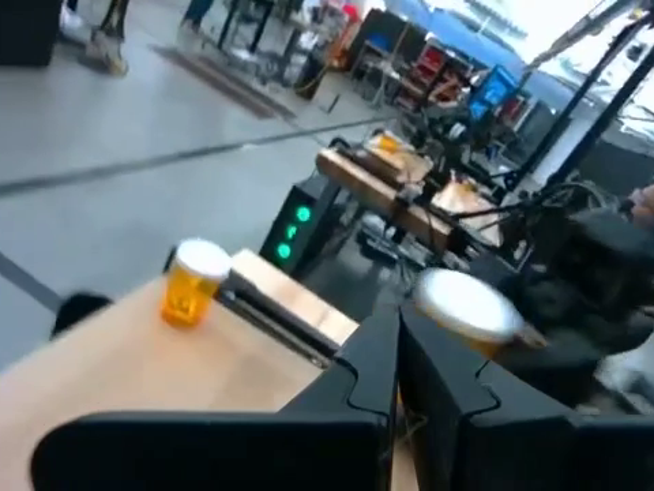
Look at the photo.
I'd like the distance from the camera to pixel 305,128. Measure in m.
4.75
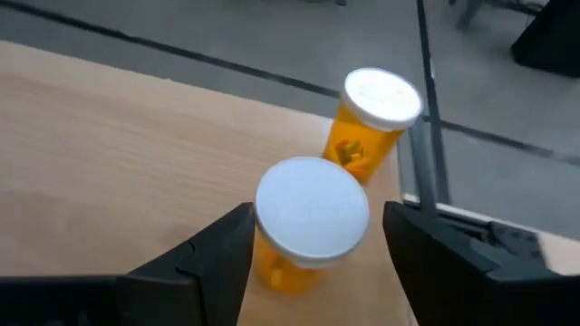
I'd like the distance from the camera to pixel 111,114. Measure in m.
0.20
